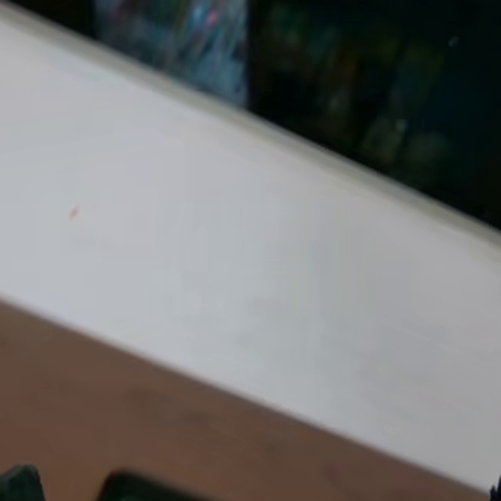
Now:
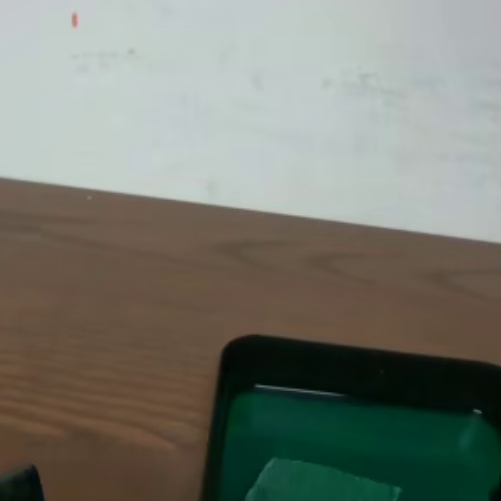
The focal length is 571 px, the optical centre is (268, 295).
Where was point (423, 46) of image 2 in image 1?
[297, 294]
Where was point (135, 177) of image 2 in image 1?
[84, 318]
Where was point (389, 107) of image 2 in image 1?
[268, 323]
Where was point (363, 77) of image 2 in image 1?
[255, 301]
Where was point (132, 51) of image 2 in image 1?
[108, 242]
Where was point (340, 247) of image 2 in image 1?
[212, 408]
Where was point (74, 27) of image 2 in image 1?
[73, 215]
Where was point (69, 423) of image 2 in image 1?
hidden
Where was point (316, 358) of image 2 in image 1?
[162, 492]
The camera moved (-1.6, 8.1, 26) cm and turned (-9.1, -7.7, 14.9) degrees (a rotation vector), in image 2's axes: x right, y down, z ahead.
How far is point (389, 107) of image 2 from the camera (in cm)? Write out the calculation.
In image 1: (268, 323)
Lens distortion: small
Without the rotation = (268, 323) rotated by (9.1, 7.7, -14.9) degrees = (340, 222)
Disparity in y = 222 - 107 = 115 px
Pixels from centre = 222 - 295 = -73 px
Depth = (focal length * move down - pixels from centre * move ahead) / disparity = (571 * 8.1 - (-73) * 26) / 115 = (4625.1 - (-1898)) / 115 = 6523.1 / 115 = 56.7 cm
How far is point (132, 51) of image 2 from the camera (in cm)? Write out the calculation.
In image 1: (108, 242)
Lens distortion: small
Without the rotation = (108, 242) rotated by (9.1, 7.7, -14.9) degrees = (165, 186)
Disparity in y = 186 - 51 = 135 px
Pixels from centre = 186 - 295 = -109 px
Depth = (focal length * move down - pixels from centre * move ahead) / disparity = (571 * 8.1 - (-109) * 26) / 135 = (4625.1 - (-2834)) / 135 = 7459.1 / 135 = 55.3 cm
